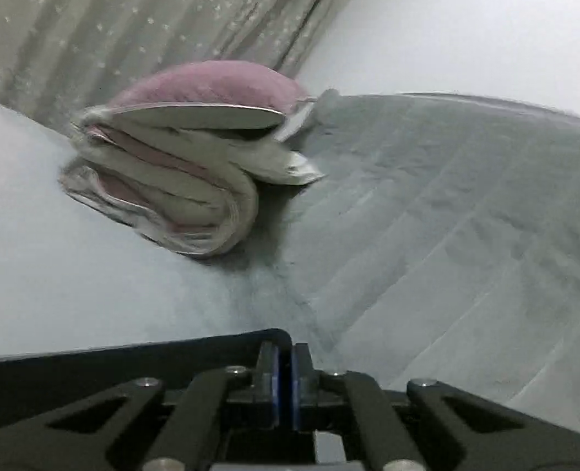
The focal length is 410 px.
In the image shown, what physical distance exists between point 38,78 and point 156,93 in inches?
68.03

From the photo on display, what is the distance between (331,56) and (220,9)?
746 mm

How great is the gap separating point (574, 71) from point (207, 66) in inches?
31.79

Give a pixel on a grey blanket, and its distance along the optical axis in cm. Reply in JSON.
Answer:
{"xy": [530, 246], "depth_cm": 44.1}

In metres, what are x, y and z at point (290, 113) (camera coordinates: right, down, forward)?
(0.002, -0.251, 0.812)

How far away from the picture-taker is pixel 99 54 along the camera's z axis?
6.603 feet

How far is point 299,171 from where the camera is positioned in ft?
3.406

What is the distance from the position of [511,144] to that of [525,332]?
12.69 inches

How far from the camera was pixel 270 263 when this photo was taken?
923mm

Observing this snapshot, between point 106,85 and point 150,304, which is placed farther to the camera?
point 106,85

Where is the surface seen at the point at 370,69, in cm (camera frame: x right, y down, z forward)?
(32.2, -66.9, 152.4)

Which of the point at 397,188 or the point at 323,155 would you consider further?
the point at 323,155

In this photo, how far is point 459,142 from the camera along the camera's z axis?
68.4 centimetres

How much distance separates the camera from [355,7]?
2.074 meters

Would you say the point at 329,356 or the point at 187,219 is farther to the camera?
the point at 187,219

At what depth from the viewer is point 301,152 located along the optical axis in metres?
1.241

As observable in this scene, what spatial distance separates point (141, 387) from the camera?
0.084 metres

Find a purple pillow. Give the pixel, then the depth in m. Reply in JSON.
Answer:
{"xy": [217, 85], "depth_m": 0.808}

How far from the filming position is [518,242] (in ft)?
1.506
